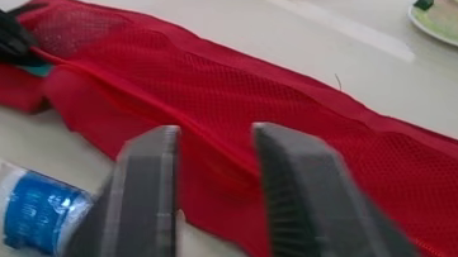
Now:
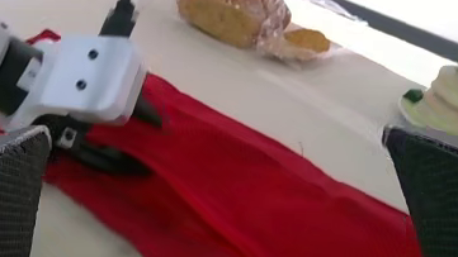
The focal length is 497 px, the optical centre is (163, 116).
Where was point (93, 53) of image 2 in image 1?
moved
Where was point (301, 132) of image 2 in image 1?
[306, 45]
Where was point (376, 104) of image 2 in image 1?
[386, 16]
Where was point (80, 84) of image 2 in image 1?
moved
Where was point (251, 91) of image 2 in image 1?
[255, 13]
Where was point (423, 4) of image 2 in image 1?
out of view
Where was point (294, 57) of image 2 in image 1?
out of view
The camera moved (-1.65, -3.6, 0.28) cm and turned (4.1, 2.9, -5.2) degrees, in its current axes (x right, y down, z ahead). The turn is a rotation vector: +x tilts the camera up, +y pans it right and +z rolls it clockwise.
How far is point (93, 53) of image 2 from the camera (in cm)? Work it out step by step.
Same point in image 1: it moved, so can't triangulate
Estimated depth ≈ 28.5 cm
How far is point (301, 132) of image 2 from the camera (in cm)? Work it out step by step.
Same point in image 1: (306, 45)
Lens distortion: small
With the camera's turn undone = (306, 45) rotated by (-4.1, -2.9, 5.2) degrees = (282, 93)
Disparity in y = 93 - 132 = -39 px
Pixels from centre = 93 - 116 = -23 px
Depth = (focal length * move down - pixels from centre * move ahead) / disparity = (497 * (-3.6) - (-23) * 0.28) / (-39) = (-1789.2 - (-6.44)) / (-39) = -1782.76 / (-39) = 45.7 cm
